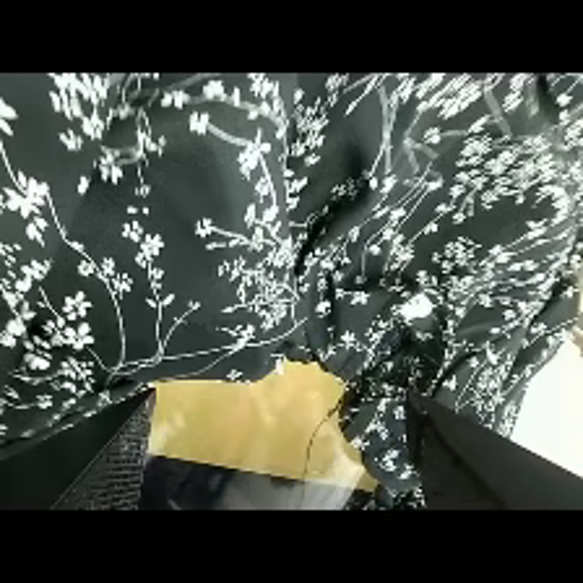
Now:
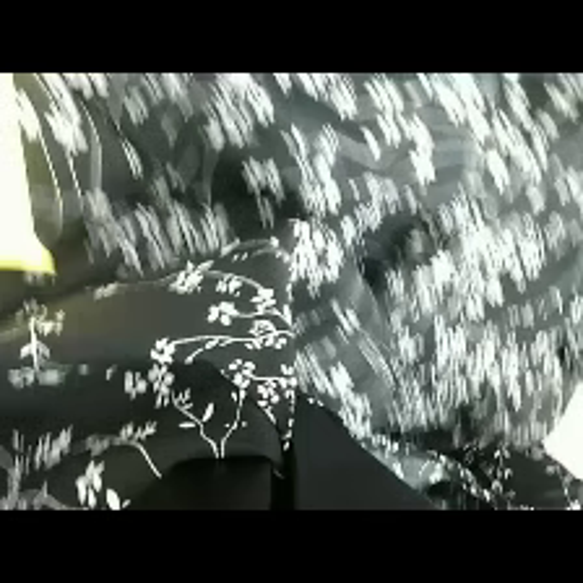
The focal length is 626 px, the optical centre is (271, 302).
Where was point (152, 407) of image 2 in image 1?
moved
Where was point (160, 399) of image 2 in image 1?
moved
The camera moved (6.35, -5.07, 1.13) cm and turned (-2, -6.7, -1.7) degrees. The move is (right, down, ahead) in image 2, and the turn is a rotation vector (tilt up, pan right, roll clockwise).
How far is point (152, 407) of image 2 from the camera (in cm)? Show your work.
In image 1: it moved, so can't triangulate
Estimated depth ≈ 10.7 cm
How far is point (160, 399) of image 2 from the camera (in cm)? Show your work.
In image 1: it moved, so can't triangulate
Estimated depth ≈ 10.7 cm
